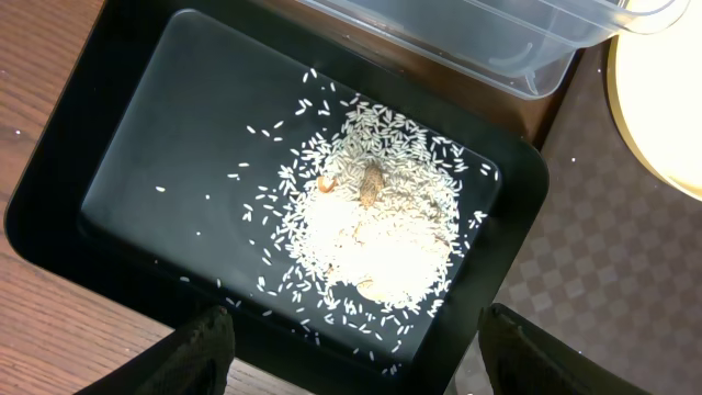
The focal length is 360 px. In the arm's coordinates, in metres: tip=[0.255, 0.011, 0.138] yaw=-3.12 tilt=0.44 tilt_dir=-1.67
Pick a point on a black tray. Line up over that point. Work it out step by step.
Black tray: at (99, 245)
Going straight down, the gripper lands at: (339, 244)
Error right in the image ≈ -0.161 m
Error up in the image ≈ -0.002 m
Image right, in the arm's axes = (cos(yaw), sin(yaw)) = (cos(-3.12), sin(-3.12)) = (-1.000, -0.022)
Image up, in the arm's axes = (-sin(yaw), cos(yaw)) = (0.022, -1.000)
Move = error right × image right + error up × image up = -0.161 × (-1.000, -0.022) + (-0.002) × (0.022, -1.000) = (0.161, 0.006) m
Goal = tip + move = (0.255, 0.011) + (0.161, 0.006) = (0.416, 0.017) m
Length of the move = √(0.161² + 0.006²) = 0.161 m
Already lined up (within 0.02 m)? 0.161 ≥ 0.02, so no
